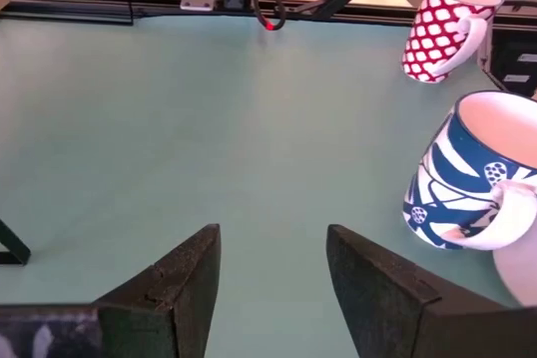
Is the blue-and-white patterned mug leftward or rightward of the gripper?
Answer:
Right, no doubt.
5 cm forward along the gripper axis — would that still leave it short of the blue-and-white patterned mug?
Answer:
Yep
